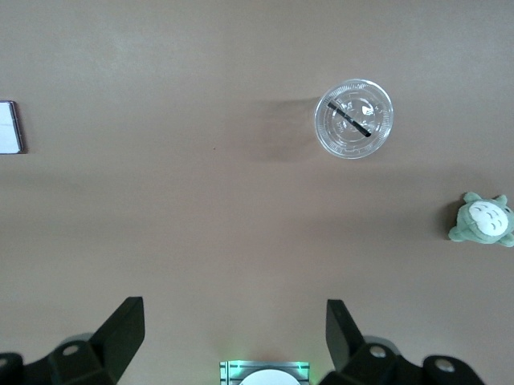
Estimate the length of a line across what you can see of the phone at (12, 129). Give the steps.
Real size ≈ 8.8 cm
Edge pixels: (12, 101), (12, 154)
Apparent size = 154 − 101 = 53 px
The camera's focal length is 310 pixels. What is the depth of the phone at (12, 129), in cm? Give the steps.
Distance from the camera = focal length × real size ÷ apparent size = 310 × 8.8 ÷ 53 = 51.5 cm
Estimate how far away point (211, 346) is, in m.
0.662
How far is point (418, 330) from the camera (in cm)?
65.0
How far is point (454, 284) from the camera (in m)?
0.619
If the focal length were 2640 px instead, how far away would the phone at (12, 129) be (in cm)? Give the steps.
Distance from the camera = focal length × real size ÷ apparent size = 2640 × 8.8 ÷ 53 = 438.3 cm
